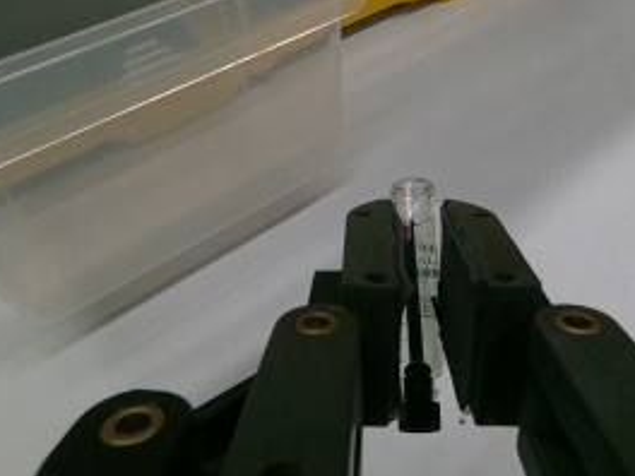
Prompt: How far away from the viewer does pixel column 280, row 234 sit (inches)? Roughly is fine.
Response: Looks like 8 inches.

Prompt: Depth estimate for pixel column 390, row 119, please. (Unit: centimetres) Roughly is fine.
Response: It's 24 centimetres away.

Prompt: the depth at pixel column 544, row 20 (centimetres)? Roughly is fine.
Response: About 28 centimetres from the camera.

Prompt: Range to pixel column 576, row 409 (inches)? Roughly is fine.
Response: About 2 inches from the camera.

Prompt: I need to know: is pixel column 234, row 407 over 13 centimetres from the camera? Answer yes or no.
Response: no

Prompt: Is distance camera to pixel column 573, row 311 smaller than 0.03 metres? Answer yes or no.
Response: no

